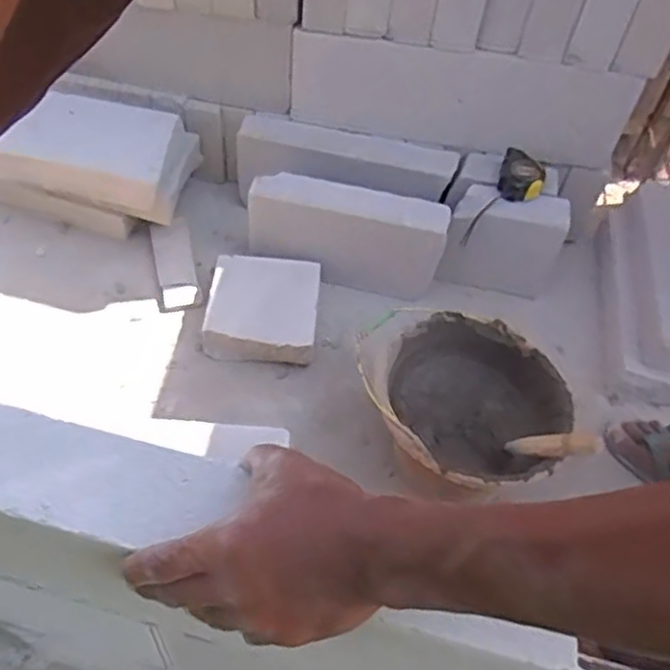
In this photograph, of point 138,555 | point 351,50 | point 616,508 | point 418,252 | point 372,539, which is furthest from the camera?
point 418,252

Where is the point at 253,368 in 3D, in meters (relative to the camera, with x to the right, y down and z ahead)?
(-0.147, 0.059, 1.255)

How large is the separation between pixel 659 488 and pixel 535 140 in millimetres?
1085

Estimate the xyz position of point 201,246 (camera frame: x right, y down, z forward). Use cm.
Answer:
(-27.6, -18.2, 143.4)

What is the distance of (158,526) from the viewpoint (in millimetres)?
449

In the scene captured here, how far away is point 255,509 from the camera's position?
415 millimetres

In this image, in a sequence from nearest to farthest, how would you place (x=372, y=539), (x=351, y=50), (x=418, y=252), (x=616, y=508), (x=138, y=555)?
(x=616, y=508) < (x=372, y=539) < (x=138, y=555) < (x=351, y=50) < (x=418, y=252)

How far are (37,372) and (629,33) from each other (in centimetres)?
112.7

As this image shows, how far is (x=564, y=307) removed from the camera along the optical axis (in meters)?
1.370

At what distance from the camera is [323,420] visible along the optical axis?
120.8 cm

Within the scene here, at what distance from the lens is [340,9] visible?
3.755 feet

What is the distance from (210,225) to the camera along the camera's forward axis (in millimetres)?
1451

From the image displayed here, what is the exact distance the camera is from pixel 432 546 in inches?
14.64

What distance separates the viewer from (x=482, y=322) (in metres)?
1.142

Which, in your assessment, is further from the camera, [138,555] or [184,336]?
[184,336]

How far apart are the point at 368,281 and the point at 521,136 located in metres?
0.377

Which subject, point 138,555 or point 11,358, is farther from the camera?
point 11,358

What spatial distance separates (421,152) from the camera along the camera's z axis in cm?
133.3

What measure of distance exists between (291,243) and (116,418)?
0.445 m

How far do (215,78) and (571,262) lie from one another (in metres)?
0.770

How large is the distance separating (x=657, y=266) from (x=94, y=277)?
1.044m

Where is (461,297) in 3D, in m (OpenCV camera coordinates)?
(0.238, -0.072, 1.379)
